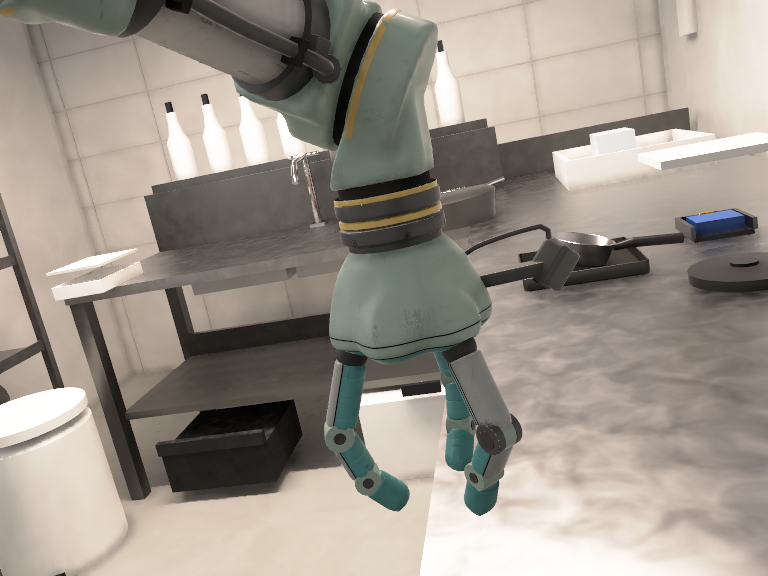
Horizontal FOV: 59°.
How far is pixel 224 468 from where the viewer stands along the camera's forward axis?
8.660 ft

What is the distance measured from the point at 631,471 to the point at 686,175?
1941 millimetres

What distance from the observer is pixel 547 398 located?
2.820ft

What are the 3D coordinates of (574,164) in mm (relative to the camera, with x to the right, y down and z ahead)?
(701, -455, 2499)

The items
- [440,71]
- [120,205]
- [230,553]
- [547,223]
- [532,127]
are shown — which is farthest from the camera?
[120,205]

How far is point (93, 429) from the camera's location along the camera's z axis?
2477 mm

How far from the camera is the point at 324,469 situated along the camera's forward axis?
2.745 m

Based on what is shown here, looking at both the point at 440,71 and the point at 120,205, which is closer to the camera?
the point at 440,71

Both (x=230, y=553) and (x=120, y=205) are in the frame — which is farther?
(x=120, y=205)

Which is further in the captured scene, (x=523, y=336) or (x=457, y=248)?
(x=523, y=336)

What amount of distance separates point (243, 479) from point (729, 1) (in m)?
2.600

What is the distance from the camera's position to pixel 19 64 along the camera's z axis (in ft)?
13.005

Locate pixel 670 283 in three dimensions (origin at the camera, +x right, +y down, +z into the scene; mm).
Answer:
(512, -8, 1214)

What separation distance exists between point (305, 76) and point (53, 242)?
4.182 m

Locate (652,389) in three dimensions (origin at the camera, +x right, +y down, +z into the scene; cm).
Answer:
(32.7, 12.3, 82.6)

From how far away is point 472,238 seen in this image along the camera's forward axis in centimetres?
200.4

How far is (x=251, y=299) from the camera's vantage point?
170.31 inches

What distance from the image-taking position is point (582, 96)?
3.724 m

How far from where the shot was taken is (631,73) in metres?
3.657

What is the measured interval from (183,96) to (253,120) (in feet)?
3.549

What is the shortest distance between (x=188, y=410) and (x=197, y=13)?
2626 millimetres

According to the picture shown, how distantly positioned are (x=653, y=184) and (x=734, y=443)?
1786 millimetres

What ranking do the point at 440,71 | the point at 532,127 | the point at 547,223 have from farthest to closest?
the point at 532,127 → the point at 440,71 → the point at 547,223
